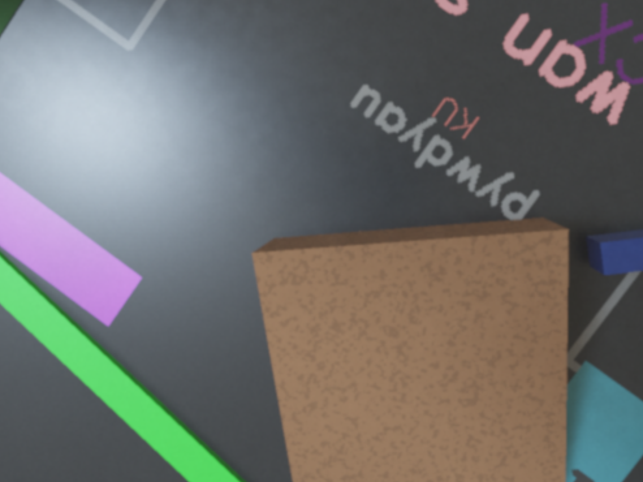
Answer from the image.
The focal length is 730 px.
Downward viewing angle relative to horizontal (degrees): 80
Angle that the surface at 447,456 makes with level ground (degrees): 21
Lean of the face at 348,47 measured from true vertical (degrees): 90
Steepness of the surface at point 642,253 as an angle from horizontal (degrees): 0
